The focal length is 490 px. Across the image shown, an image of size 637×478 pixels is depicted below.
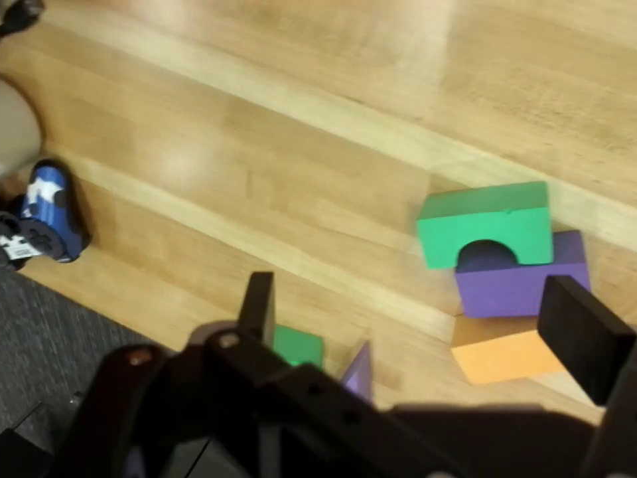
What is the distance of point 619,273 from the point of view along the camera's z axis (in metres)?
0.31

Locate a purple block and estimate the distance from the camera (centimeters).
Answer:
[521,287], 29.7 centimeters

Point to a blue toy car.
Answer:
(50, 211)

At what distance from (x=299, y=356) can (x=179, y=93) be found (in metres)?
0.23

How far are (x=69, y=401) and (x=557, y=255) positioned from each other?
3.19 metres

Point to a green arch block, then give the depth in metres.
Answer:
(485, 222), 0.288 metres

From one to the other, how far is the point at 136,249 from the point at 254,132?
0.19m

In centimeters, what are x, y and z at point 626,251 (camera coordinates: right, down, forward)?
(19.2, 0.8, 30.4)

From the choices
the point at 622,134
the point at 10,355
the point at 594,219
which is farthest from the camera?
the point at 10,355

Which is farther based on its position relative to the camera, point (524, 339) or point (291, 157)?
point (291, 157)

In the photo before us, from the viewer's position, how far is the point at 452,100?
29.6cm

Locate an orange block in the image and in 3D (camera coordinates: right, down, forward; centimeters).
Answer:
(505, 356), at (12.6, 7.9, 32.7)

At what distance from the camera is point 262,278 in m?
0.14

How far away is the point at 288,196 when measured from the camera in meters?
0.37

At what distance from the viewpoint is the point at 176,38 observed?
341mm

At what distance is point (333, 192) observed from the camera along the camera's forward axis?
1.174 ft

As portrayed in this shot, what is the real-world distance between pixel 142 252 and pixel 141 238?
0.055ft

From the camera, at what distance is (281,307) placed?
436 millimetres

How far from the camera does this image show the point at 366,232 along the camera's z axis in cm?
36.5

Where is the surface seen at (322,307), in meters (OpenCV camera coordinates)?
(0.003, 0.058, 0.418)

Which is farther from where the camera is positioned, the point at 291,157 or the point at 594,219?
the point at 291,157
